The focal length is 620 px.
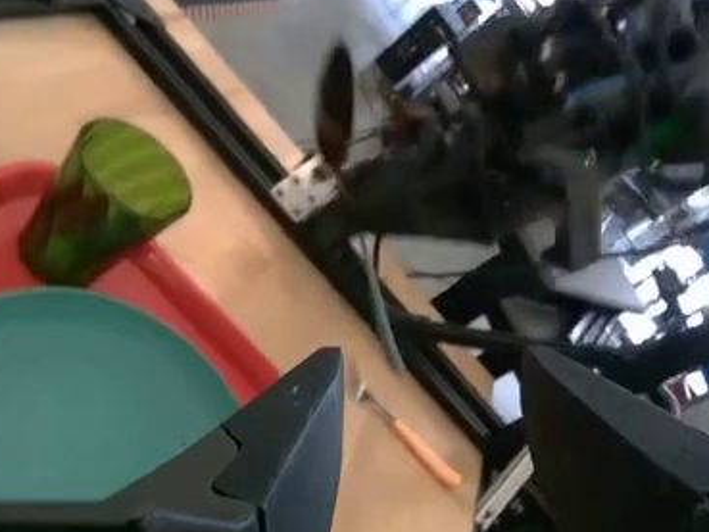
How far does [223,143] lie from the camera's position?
2.378 feet

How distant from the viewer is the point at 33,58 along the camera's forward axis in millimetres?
587

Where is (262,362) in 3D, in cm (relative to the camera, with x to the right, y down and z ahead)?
(-8.2, 8.6, 56.0)

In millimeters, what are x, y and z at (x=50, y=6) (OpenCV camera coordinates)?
(-300, -257, 625)

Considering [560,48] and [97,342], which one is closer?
[560,48]

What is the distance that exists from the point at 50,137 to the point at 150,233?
19.0 cm

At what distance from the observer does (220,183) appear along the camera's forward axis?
0.699 m

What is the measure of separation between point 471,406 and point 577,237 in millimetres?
552

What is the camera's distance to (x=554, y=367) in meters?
0.095

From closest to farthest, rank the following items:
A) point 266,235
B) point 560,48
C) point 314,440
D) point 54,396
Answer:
point 314,440
point 560,48
point 54,396
point 266,235

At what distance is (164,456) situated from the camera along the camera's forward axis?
0.441 m

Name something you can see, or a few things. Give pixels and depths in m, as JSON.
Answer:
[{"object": "olive-green cup", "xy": [106, 202], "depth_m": 0.404}]

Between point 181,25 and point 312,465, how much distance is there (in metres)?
0.831

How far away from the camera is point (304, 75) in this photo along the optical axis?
122.06 inches

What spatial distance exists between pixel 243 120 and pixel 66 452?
1.621 ft

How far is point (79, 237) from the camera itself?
1.412 feet

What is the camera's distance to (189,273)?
0.585m

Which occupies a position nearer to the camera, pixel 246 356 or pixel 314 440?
pixel 314 440
